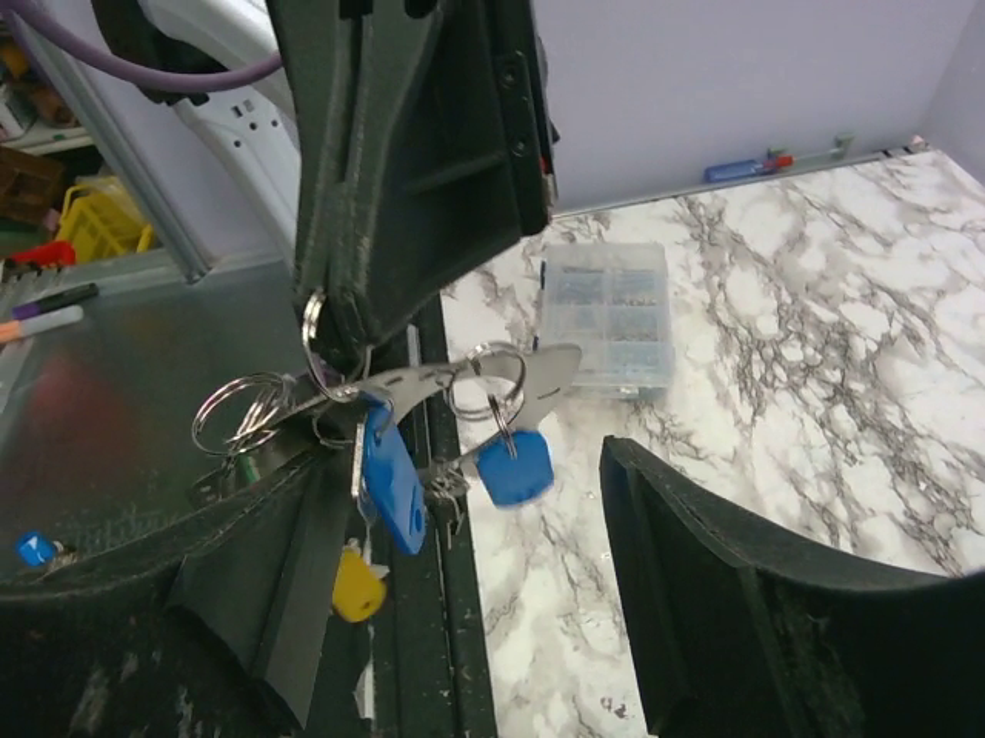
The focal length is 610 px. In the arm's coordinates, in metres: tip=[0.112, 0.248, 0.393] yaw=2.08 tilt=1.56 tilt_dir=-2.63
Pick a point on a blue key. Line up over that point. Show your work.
Blue key: pixel (394, 488)
Spot straight below the gripper: (549, 730)
Offset right in the image ≈ -0.015 m
Offset up in the image ≈ -0.016 m, after correcting for the viewing angle (in raw pixels, the point is above the landing spot)
Image right, in the arm's axes = (cos(yaw), sin(yaw)) = (cos(2.08), sin(2.08)) = (-0.487, 0.873)
Image up, in the arm's axes = (-sin(yaw), cos(yaw)) = (-0.873, -0.487)
Move = offset right × image right + offset up × image up = -0.015 × (-0.487, 0.873) + (-0.016) × (-0.873, -0.487) = (0.021, -0.005) m
Goal = tip + move = (0.112, 0.248) + (0.021, -0.005) = (0.133, 0.243) m
Distance to move = √(0.021² + (-0.005)²) = 0.022 m
Lined up already (within 0.02 m)? 0.022 ≥ 0.02, so no
